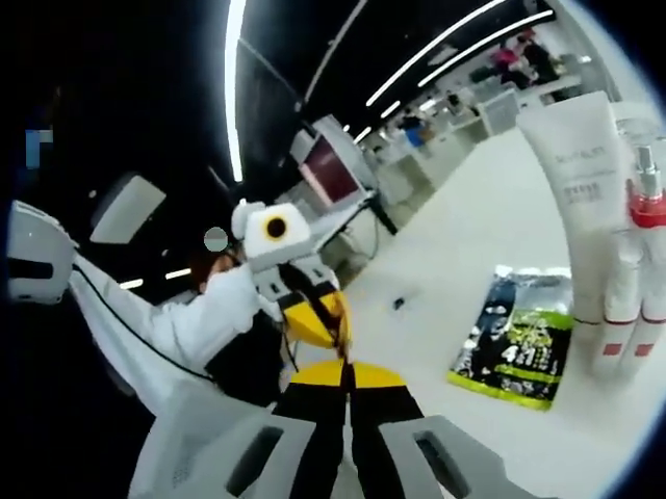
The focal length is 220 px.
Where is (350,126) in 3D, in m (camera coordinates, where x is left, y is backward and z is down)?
(-0.079, -4.198, -2.919)

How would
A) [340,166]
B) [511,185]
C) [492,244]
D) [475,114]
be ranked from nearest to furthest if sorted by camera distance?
[492,244]
[511,185]
[340,166]
[475,114]

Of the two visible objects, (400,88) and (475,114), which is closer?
(475,114)

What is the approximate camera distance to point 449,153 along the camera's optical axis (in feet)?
6.869

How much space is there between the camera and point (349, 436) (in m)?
0.195

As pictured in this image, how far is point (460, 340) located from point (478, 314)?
3.9cm

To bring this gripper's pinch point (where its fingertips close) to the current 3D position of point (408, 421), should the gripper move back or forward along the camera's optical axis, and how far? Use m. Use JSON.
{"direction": "back", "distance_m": 0.072}

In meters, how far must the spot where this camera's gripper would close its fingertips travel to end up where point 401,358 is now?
0.159

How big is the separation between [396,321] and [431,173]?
266.5 centimetres

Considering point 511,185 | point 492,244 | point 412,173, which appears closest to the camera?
point 492,244

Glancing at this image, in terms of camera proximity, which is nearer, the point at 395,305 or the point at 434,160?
the point at 395,305

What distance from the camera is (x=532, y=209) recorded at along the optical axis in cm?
26.9

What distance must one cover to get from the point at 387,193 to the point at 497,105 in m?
2.572

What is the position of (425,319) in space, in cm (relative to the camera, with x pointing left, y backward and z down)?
(-10.9, -28.5, 8.4)

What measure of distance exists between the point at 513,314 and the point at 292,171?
4874mm

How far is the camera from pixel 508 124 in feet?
3.540

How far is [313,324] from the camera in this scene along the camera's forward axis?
156mm

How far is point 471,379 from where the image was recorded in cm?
16.3

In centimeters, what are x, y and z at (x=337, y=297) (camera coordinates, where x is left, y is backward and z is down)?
(0.8, -18.8, 3.3)

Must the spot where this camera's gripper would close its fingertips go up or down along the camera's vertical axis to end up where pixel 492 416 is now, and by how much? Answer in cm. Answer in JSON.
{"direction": "down", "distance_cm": 7.6}

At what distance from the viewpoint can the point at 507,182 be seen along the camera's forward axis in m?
0.392

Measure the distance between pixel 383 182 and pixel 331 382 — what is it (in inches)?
145.46

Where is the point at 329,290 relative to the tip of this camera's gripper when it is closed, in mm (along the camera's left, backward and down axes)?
(27, -74, -27)

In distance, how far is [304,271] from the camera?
23.2 cm

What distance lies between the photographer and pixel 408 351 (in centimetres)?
25.6

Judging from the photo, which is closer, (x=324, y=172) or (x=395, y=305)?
(x=395, y=305)

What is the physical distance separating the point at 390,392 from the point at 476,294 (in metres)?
0.232
